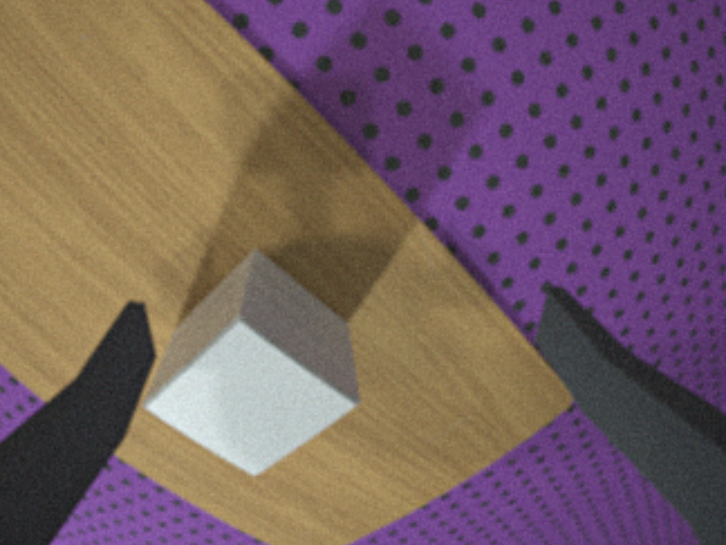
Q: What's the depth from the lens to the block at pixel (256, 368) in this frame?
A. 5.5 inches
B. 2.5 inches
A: A
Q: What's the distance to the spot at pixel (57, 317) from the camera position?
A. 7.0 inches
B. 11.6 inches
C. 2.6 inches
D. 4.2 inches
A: A
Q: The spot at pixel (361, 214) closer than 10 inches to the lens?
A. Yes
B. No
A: A
